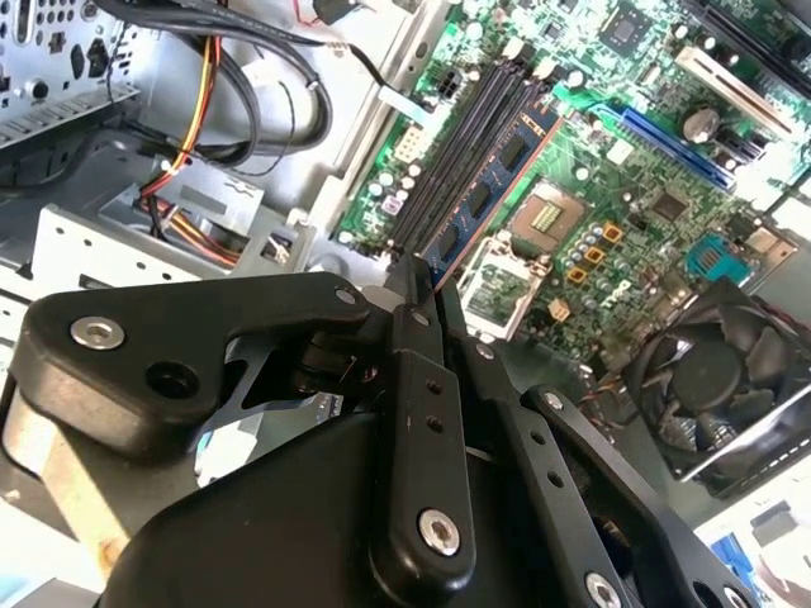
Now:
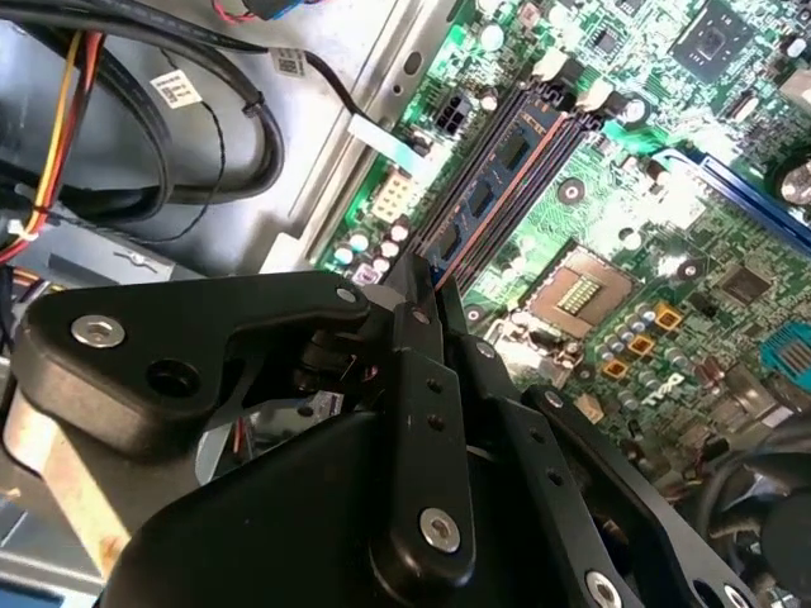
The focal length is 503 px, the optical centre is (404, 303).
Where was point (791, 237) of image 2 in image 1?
[696, 168]
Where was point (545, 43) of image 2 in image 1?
[511, 34]
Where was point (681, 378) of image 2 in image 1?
[628, 283]
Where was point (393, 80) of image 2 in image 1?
[408, 62]
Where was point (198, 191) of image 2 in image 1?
[274, 145]
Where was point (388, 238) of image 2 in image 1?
[407, 175]
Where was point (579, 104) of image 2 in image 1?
[535, 74]
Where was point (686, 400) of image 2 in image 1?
[634, 303]
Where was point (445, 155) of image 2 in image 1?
[445, 113]
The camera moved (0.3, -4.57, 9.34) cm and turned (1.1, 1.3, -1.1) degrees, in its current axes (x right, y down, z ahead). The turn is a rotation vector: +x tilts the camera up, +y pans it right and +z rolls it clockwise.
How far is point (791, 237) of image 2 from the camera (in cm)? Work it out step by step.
Same point in image 1: (696, 168)
Lens distortion: small
Without the rotation = (696, 168) rotated by (-1.1, -1.3, 1.1) degrees = (682, 185)
Shift in x = 682 - 791 = -109 px
Pixels from centre = 682 - 404 = 278 px
Depth = (focal length · move right - pixels from centre · move ahead) / shift = (503 · 0.3 - 278 · 9.34) / (-109) = (150.9 - 2596.52) / (-109) = -2445.62 / (-109) = 22.4 cm
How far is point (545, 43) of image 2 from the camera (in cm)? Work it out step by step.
Same point in image 1: (511, 34)
Lens distortion: small
Without the rotation = (511, 34) rotated by (-1.1, -1.3, 1.1) degrees = (503, 49)
Shift in x = 503 - 545 = -42 px
Pixels from centre = 503 - 404 = 99 px
Depth = (focal length · move right - pixels from centre · move ahead) / shift = (503 · 0.3 - 99 · 9.34) / (-42) = (150.9 - 924.66) / (-42) = -773.76 / (-42) = 18.4 cm
